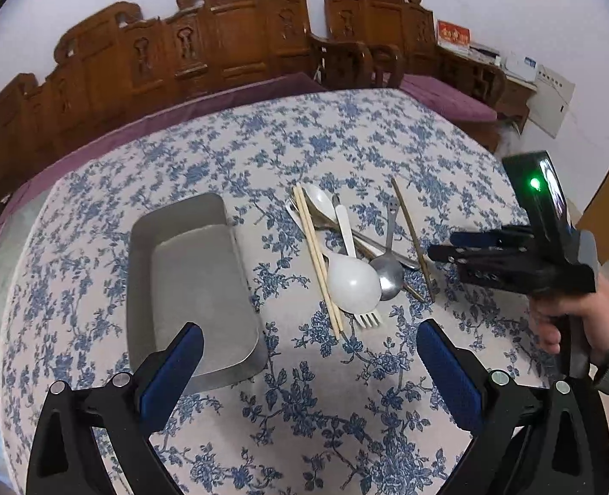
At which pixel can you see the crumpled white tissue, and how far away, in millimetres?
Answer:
I don't see the crumpled white tissue anywhere in the frame.
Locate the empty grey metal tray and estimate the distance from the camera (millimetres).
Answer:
191,284, 279 mm
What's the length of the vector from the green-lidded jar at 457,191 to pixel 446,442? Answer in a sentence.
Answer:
The camera can't see the green-lidded jar from here.
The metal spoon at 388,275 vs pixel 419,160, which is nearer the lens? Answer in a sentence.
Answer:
Of the metal spoon at 388,275 and pixel 419,160, the lower depth value goes to the metal spoon at 388,275.
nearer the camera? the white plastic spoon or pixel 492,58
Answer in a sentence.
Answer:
Of the white plastic spoon and pixel 492,58, the camera is closer to the white plastic spoon.
